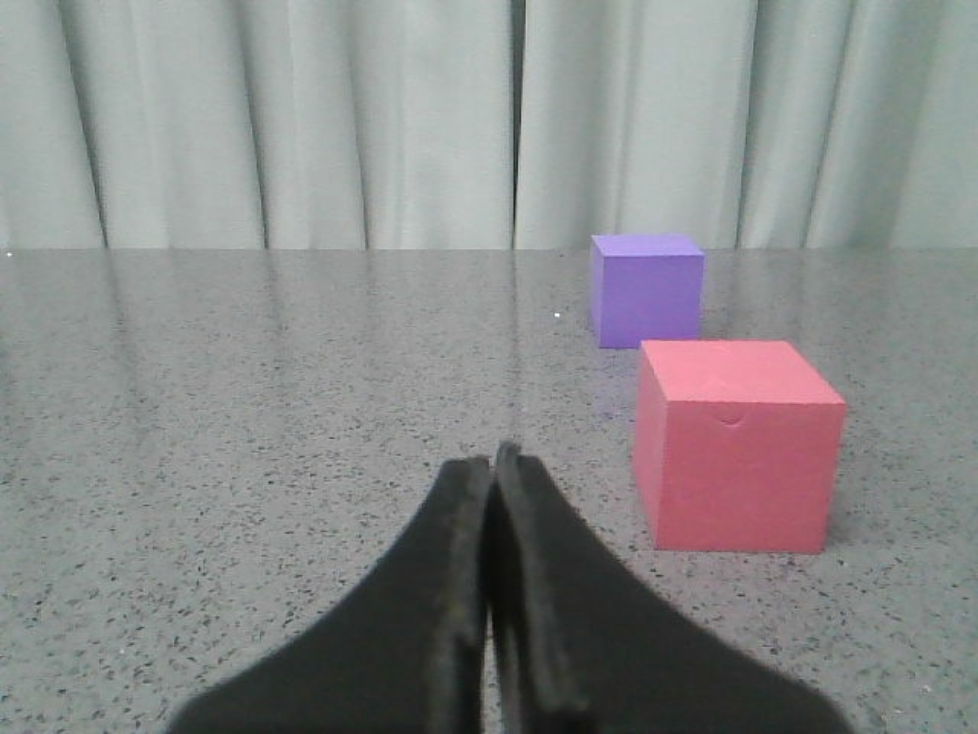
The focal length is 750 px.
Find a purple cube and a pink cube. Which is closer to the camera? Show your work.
Purple cube: pixel (645, 289), depth: about 45.5 cm
Pink cube: pixel (735, 444), depth: about 26.1 cm
Compare the depths: 26.1 < 45.5
Answer: pink cube
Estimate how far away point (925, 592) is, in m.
0.25
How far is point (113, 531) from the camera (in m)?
0.29
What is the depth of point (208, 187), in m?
0.71
